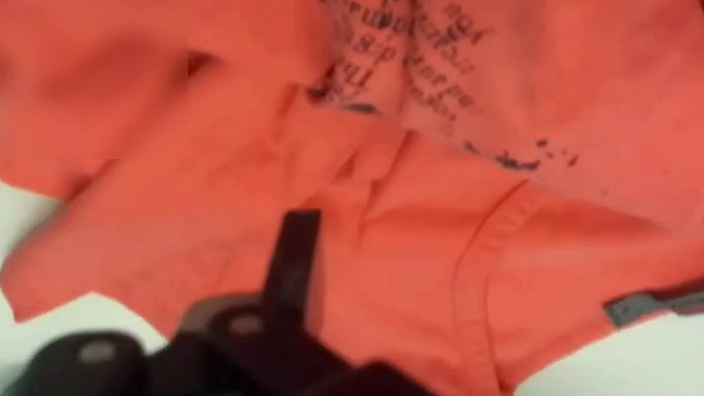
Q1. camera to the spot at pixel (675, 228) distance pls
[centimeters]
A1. Approximately 26.0 cm.

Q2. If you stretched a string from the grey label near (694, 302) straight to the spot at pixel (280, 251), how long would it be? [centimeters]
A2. Approximately 23.8 cm.

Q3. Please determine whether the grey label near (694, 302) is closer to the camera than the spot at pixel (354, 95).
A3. No.

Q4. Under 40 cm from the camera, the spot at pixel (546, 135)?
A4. Yes.

